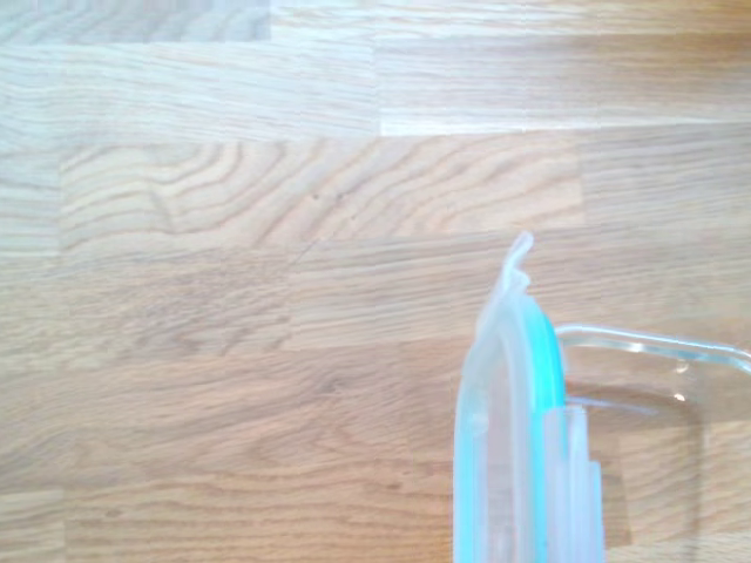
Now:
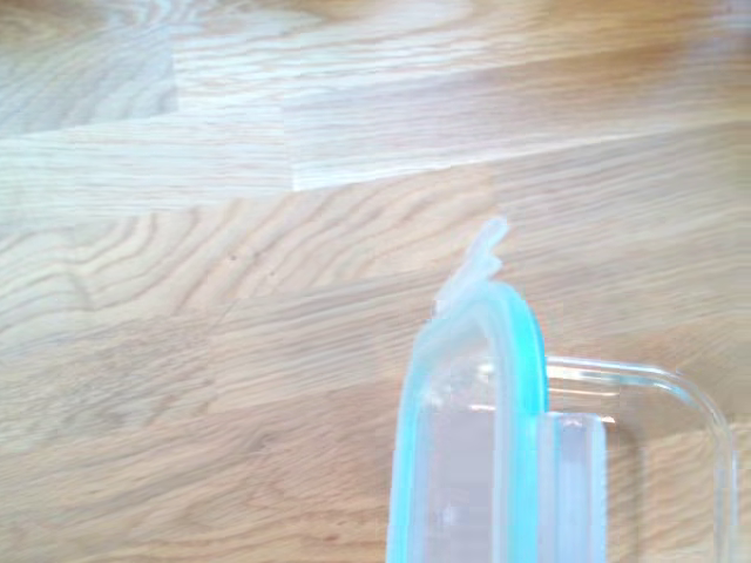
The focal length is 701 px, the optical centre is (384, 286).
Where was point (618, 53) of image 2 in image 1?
[711, 37]
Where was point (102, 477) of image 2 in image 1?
[172, 403]
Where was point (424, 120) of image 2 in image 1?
[517, 79]
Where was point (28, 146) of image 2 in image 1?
[115, 56]
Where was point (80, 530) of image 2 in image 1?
[145, 454]
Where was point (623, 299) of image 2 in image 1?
[694, 281]
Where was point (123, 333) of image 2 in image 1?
[202, 261]
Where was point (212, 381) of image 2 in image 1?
[288, 319]
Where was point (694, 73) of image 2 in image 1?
out of view
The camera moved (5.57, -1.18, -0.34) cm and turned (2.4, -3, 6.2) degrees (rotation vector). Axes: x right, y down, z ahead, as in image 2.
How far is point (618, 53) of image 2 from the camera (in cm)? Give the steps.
In image 1: (711, 37)
Lens distortion: small
Corrected for the turn = (711, 37) rotated by (-2.4, 3, -6.2) degrees = (724, 28)
Parallax in x = 724 − 618 = 106 px
Pixels from centre = 724 − 384 = 340 px
Depth = (focal length × move right − pixels from centre × move ahead) ÷ parallax = (701 × 5.57 − 340 × (-0.34)) ÷ 106 = (3904.57 − (-115.6)) ÷ 106 = 4020.17 ÷ 106 = 37.9 cm
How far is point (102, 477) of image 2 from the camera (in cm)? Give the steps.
In image 1: (172, 403)
Lens distortion: small
Corrected for the turn = (172, 403) rotated by (-2.4, 3, -6.2) degrees = (225, 452)
Parallax in x = 225 − 102 = 123 px
Pixels from centre = 225 − 384 = -159 px
Depth = (focal length × move right − pixels from centre × move ahead) ÷ parallax = (701 × 5.57 − (-159) × (-0.34)) ÷ 123 = (3904.57 − 54.06) ÷ 123 = 3850.51 ÷ 123 = 31.3 cm
